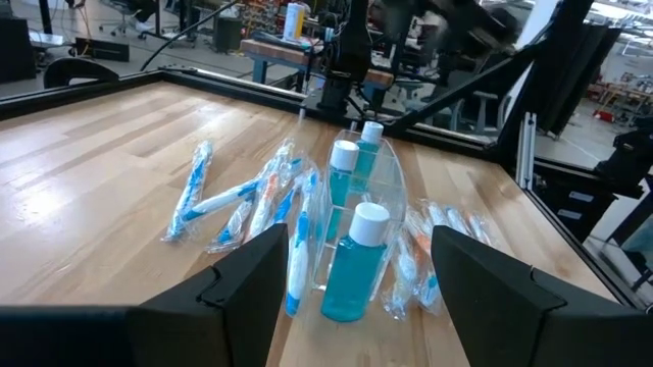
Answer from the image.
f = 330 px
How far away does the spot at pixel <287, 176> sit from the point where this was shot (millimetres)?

Close to 383 mm.

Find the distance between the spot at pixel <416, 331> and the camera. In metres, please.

The spot at pixel <416, 331> sits about 0.261 m away.

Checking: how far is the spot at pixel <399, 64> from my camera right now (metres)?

It's about 1.811 m away.

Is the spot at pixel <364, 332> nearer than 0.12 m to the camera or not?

No.

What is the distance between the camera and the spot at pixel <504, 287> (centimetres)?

I'd estimate 6.8 cm.

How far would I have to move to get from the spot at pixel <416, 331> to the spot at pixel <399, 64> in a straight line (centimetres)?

Roughly 176.5 cm in a straight line.

